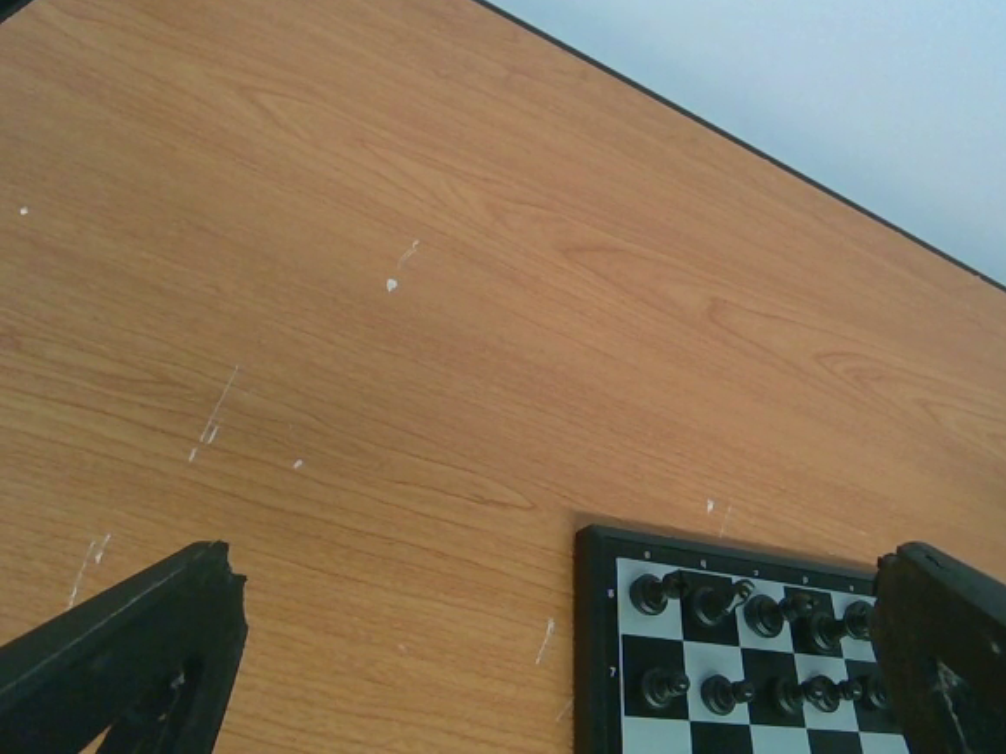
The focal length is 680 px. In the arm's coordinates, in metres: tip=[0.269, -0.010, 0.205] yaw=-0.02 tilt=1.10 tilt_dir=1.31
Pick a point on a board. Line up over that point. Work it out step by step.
Board: at (621, 642)
Going straight down, the gripper lands at: (324, 719)
Gap right in the image ≈ 0.114 m
Gap up in the image ≈ 0.033 m
Image right, in the arm's axes = (cos(yaw), sin(yaw)) = (cos(-0.02), sin(-0.02)) = (1.000, -0.020)
Image up, in the arm's axes = (-sin(yaw), cos(yaw)) = (0.020, 1.000)
Move = gap right × image right + gap up × image up = 0.114 × (1.000, -0.020) + 0.033 × (0.020, 1.000) = (0.115, 0.031) m
Target = tip + move = (0.269, -0.010) + (0.115, 0.031) = (0.384, 0.021) m
Length of the move = √(0.115² + 0.031²) = 0.119 m
Lined up already (within 0.02 m)? 0.119 ≥ 0.02, so no
